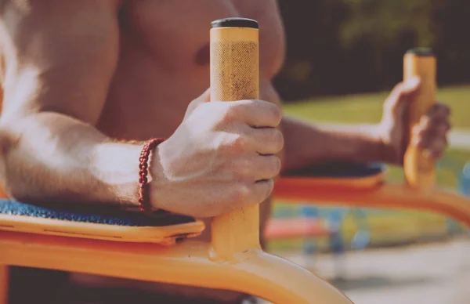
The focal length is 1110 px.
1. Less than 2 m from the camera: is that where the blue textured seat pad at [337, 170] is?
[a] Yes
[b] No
[a]
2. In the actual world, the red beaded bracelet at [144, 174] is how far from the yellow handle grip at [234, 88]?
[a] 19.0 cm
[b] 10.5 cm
[b]
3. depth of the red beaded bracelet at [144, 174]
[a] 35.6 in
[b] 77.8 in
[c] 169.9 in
[a]
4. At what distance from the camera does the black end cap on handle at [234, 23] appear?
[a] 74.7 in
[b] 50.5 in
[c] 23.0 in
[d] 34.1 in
[d]
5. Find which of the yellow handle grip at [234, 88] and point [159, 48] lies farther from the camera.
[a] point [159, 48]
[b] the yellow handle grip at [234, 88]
[a]
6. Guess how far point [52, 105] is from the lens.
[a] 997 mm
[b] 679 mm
[a]
